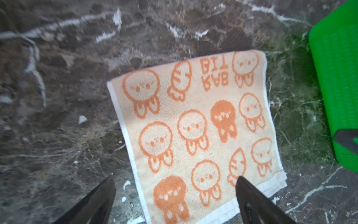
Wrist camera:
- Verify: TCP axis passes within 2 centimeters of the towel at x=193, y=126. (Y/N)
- N
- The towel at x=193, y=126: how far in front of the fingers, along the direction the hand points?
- Approx. 4.1 inches
